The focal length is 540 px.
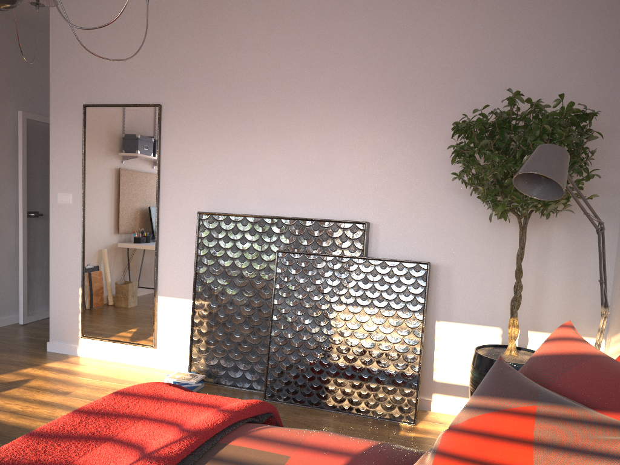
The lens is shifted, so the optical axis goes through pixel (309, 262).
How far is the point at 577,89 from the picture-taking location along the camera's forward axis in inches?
125

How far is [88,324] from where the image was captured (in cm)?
434

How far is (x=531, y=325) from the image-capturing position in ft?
11.1

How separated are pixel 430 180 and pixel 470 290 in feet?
2.48

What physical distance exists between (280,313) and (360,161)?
1.16m

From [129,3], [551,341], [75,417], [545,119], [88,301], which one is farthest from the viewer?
[88,301]

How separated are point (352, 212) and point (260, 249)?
2.26 feet

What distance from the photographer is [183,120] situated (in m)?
3.95

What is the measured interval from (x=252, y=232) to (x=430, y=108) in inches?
57.1

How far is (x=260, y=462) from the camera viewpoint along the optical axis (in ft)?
5.29

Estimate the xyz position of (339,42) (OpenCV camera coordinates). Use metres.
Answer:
(0.20, -1.46, 3.57)

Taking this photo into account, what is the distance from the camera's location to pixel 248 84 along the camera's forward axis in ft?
12.4

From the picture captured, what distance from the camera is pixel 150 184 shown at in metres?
4.06

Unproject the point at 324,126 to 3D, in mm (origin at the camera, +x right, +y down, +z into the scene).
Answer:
(97, -923, 3646)

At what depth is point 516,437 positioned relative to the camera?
1291mm

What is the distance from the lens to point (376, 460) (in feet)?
5.55

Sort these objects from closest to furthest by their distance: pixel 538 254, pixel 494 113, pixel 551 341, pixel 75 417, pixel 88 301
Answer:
pixel 75 417
pixel 551 341
pixel 494 113
pixel 538 254
pixel 88 301

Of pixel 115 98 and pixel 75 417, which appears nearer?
pixel 75 417

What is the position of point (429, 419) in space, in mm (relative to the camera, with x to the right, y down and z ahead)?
(768, 1014, 3444)

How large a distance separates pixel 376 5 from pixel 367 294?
6.14ft

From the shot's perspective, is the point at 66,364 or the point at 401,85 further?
the point at 66,364

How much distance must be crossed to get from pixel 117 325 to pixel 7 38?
3.01 m

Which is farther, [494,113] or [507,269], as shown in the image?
[507,269]
